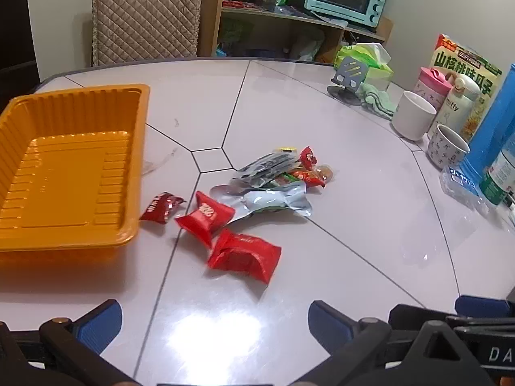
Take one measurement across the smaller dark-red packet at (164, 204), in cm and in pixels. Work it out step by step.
Physical size ≈ 4.0 cm
Opposite edges: (150, 222), (173, 194)
Apparent size = √((173 - 150)² + (222 - 194)²) = 36 px
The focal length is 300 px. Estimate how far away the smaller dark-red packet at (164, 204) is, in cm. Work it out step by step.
Depth = focal length · physical size / apparent size = 300 · 4.0 / 36 = 33.3 cm
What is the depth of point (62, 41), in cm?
107.5
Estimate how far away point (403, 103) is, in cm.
49.0
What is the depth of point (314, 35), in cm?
116.1
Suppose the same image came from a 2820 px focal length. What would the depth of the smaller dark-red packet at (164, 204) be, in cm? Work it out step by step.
Depth = focal length · physical size / apparent size = 2820 · 4.0 / 36 = 313.3 cm
